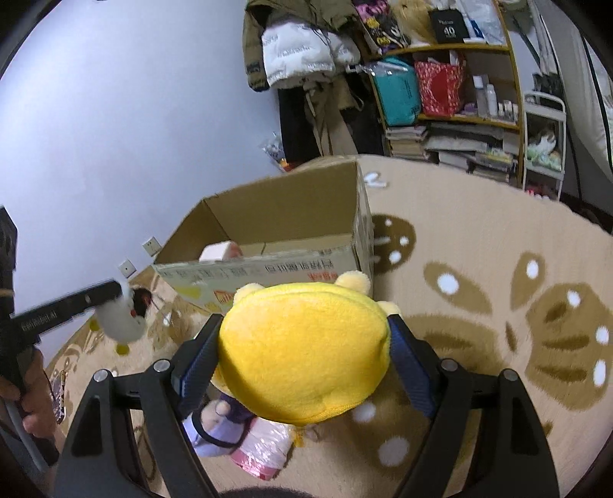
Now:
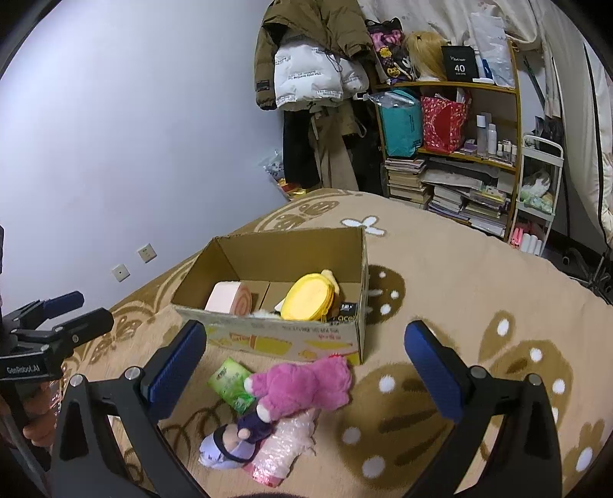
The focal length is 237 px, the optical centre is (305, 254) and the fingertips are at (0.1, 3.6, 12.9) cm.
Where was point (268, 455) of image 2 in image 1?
[259, 439]
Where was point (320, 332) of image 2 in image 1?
[311, 269]
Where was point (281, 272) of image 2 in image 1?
[274, 228]
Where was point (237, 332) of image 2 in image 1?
[221, 289]
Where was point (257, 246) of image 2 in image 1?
[246, 200]
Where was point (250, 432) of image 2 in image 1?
[231, 406]
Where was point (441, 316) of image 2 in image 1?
[460, 260]
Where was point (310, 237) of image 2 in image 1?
[302, 179]
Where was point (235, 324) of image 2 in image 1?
[216, 276]
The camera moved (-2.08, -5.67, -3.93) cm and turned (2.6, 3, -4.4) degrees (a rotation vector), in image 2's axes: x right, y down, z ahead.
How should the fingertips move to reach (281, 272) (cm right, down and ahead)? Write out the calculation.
In image 1: (274, 228)
Lens distortion: small
Corrected for the turn = (274, 228) rotated by (-2.6, -3, 4.4) degrees = (263, 236)
Disparity in y = 236 - 272 = -36 px
Pixels from centre = 236 - 254 = -18 px
Depth = (focal length × move down - pixels from centre × move ahead) / disparity = (237 × (-5.67) - (-18) × (-3.93)) / (-36) = (-1343.79 - 70.74) / (-36) = -1414.53 / (-36) = 39.3 cm
Right of the camera ≈ -4.1 cm
Down from the camera ≈ 3.1 cm
Offset = (right, down, depth) - fingertips = (-4.1, 3.1, 39.3) - (0.1, 3.6, 12.9) = (-4.2, -0.5, 26.4) cm
Is that point where the fingertips would close? no
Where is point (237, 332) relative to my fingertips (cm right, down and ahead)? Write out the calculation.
In image 1: (221, 289)
Lens distortion: too large to triangulate
Estimated depth ≈ 26.9 cm
Right of the camera ≈ -8.3 cm
Down from the camera ≈ 9.6 cm
Offset = (right, down, depth) - fingertips = (-8.3, 9.6, 26.9) - (0.1, 3.6, 12.9) = (-8.4, 6.0, 14.0) cm
Is that point where the fingertips would close? no
